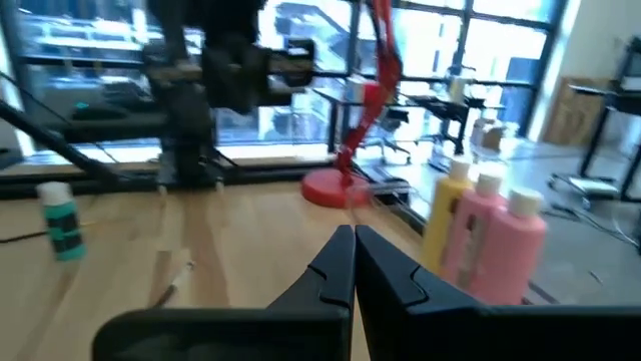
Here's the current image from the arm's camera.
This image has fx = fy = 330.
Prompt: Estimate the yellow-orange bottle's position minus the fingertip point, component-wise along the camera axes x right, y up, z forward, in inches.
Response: (5.7, 0.5, 11.2)

